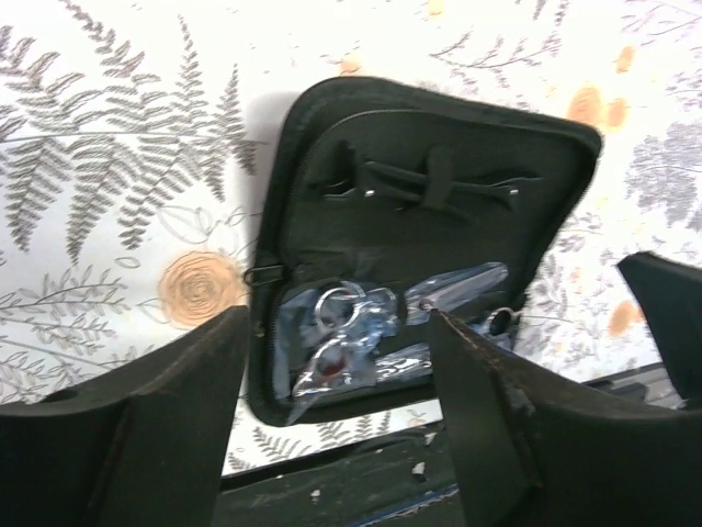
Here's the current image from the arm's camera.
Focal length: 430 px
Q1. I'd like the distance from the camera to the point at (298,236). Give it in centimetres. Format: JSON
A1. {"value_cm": 21.2}

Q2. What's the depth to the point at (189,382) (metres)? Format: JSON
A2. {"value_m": 0.096}

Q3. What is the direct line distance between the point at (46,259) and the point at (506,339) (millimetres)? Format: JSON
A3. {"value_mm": 285}

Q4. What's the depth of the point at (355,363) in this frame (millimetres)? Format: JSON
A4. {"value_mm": 256}

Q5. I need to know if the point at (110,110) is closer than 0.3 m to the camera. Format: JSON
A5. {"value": true}

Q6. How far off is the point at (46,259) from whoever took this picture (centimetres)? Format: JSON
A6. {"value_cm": 17.4}

